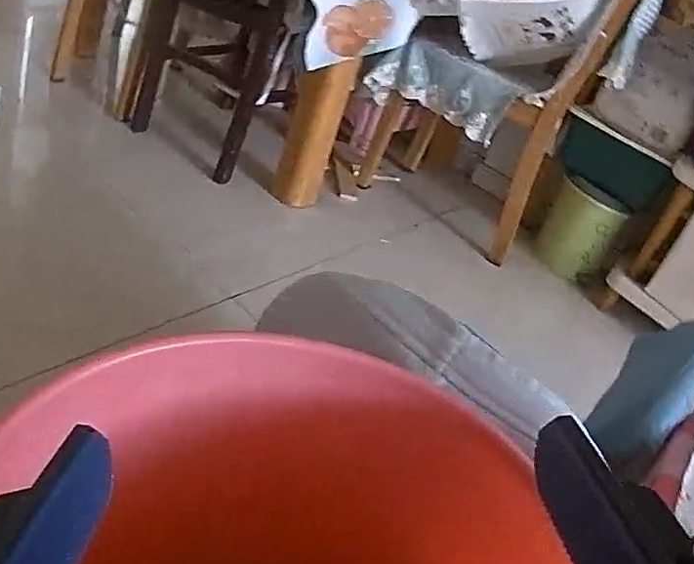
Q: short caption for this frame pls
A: Gripper over a red bucket in a tiled room
Q: camera to point (579,293) distance pls
In m, please. Return JSON.
A: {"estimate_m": 1.53}
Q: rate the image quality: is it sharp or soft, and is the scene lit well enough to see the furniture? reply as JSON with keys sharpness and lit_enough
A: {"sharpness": "soft", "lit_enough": true}
Q: depth of the pink bucket at (156,413)
In m, please. Return JSON.
A: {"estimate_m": 0.21}
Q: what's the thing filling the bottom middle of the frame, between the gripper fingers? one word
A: Bucket
